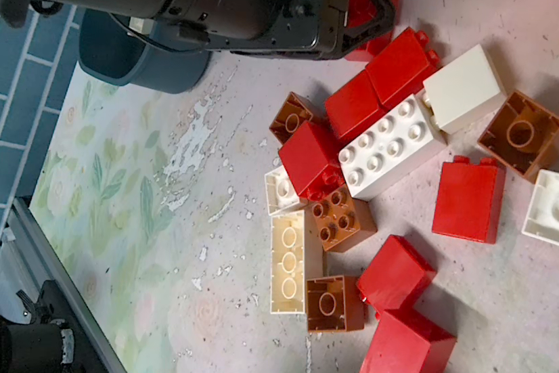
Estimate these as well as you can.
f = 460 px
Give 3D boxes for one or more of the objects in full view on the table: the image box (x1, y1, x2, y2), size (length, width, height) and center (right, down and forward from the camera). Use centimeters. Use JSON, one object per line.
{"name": "white toy brick", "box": [339, 95, 446, 200], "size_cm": [6.4, 3.3, 2.2], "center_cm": [7.1, -2.1, 28.1]}
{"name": "white toy brick", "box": [270, 209, 325, 315], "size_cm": [6.3, 3.4, 2.2], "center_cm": [1.6, 4.9, 31.9]}

